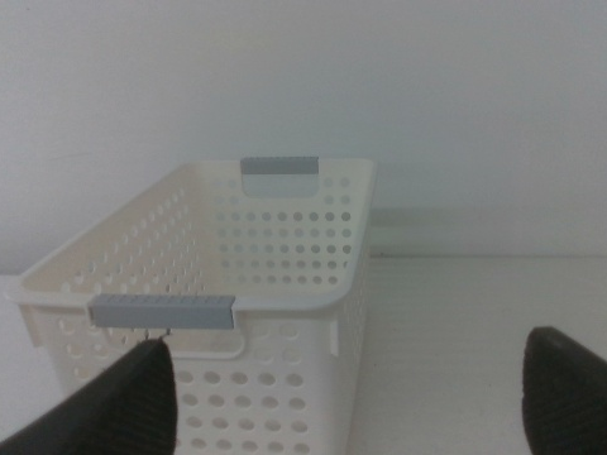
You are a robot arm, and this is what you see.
Question: Tell me the distance from the camera to point (520, 111). (Unit: centimeters) Tell me briefly.
Answer: Somewhere near 55.6 cm.

Question: Find the distance between point (324, 244) and the camera. (Unit: centimeters) Answer in a sentence.
Answer: I'd estimate 53.3 cm.

Question: What is the distance between the camera and point (592, 27) in centimeters? Tell me briefly.
Answer: Somewhere near 51.5 cm.

Question: Point (229, 94) from point (520, 111), distance in centimeters? Answer in a sentence.
Answer: My estimate is 29.5 cm.

Question: Give me the range from the camera to point (229, 94). (Unit: centimeters) Answer in a sentence.
Answer: It's about 60.0 cm away.

Question: Which of these is closer to the viewer: point (120, 415) or point (278, 36)? Answer in a sentence.
Answer: Point (120, 415) is closer to the camera.

Question: does the camera sit more than 99 cm from point (247, 159)
Yes or no?
Answer: No.

